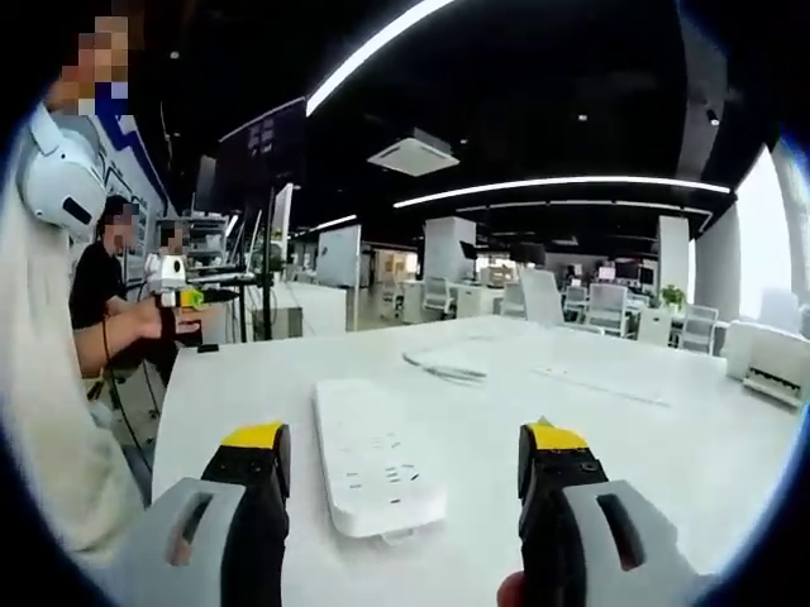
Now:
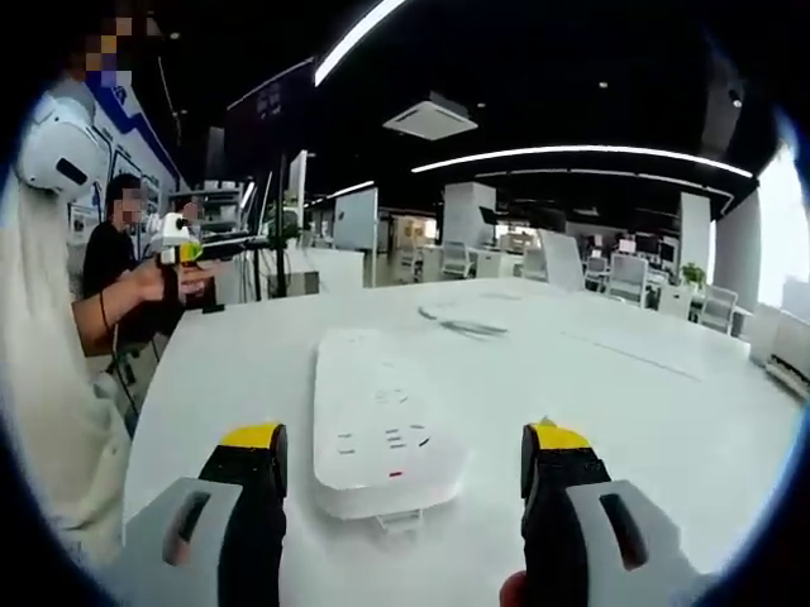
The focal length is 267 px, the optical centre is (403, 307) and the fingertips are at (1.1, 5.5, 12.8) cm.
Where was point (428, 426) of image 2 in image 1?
[417, 465]
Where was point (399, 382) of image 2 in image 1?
[390, 427]
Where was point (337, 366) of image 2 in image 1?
[334, 413]
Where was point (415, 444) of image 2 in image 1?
[408, 479]
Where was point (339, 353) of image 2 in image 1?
[334, 402]
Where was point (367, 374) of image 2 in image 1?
[361, 422]
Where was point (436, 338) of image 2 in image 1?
[420, 384]
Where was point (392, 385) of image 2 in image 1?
[385, 430]
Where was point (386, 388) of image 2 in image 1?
[380, 434]
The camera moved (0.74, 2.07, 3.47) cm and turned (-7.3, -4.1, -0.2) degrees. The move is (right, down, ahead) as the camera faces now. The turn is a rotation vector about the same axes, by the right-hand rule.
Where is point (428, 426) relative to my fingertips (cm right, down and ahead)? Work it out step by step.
Match in image 1: (417, 465)
Lens distortion: too large to triangulate
Depth by eye ≈ 13.3 cm
Right of the camera ≈ 1.3 cm
Down from the camera ≈ 6.4 cm
Offset = (right, down, depth) - fingertips = (1.3, 6.4, 13.3) - (1.1, 5.5, 12.8) = (0.2, 0.9, 0.5) cm
Between the fingers? maybe
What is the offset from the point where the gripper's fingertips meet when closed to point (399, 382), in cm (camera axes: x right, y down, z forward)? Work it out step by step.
Match in image 1: (390, 427)
Lens distortion: too large to triangulate
Depth by eye ≈ 18.0 cm
Right of the camera = (x - centre x) × depth / focal length = (399 - 403) × 18.0 / 267 = -0.3 cm
Down from the camera = (y - centre y) × depth / focal length = (382 - 307) × 18.0 / 267 = 5.1 cm
Offset = (right, down, depth) - fingertips = (-0.3, 5.1, 18.0) - (1.1, 5.5, 12.8) = (-1.4, -0.4, 5.2) cm
Between the fingers? no
